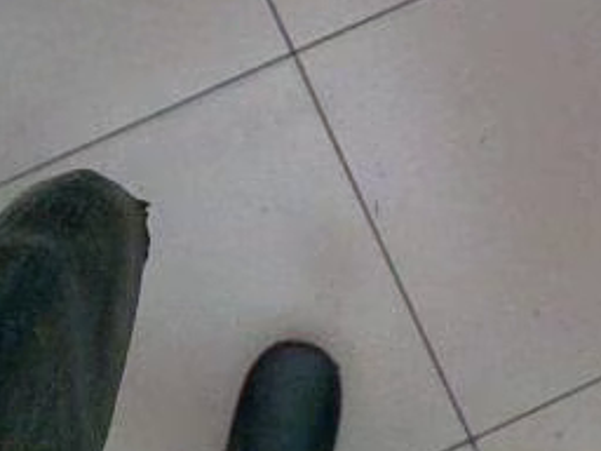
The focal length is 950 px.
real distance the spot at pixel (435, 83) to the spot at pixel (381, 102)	0.040 metres
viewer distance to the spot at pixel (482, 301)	0.652 metres
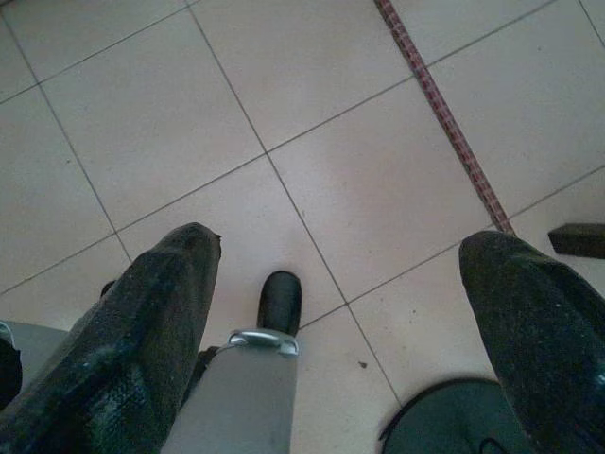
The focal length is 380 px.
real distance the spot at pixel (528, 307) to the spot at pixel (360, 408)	0.660 metres
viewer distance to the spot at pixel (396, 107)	0.648 metres
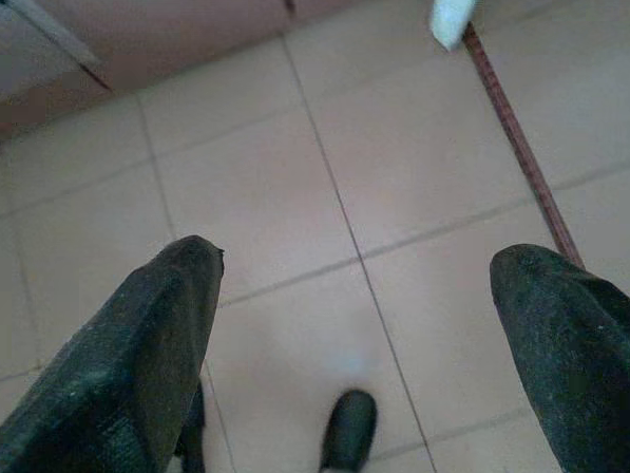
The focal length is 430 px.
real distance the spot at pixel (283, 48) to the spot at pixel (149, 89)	0.261 metres
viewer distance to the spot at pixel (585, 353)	0.067 metres
